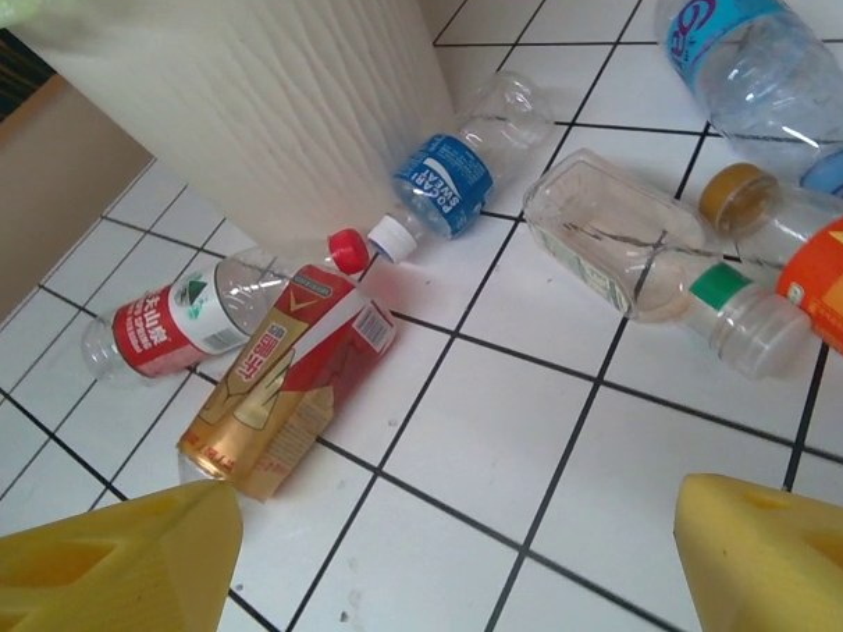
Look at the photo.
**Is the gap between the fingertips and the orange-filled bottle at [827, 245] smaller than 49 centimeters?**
Yes

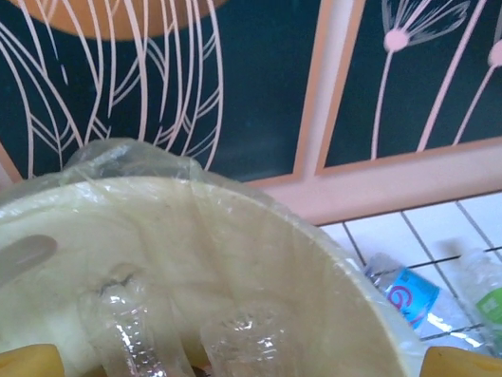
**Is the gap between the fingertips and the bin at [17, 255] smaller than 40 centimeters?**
Yes

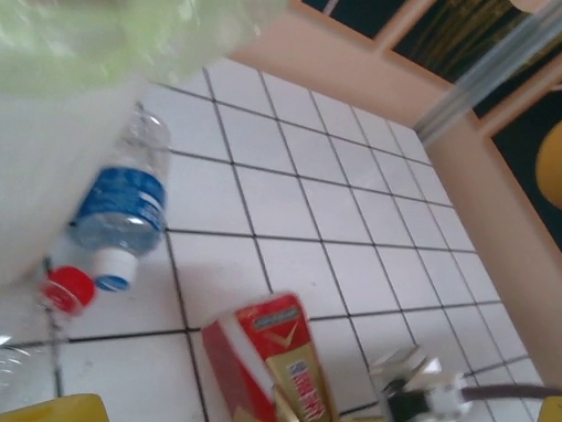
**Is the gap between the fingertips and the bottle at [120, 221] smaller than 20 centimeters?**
No

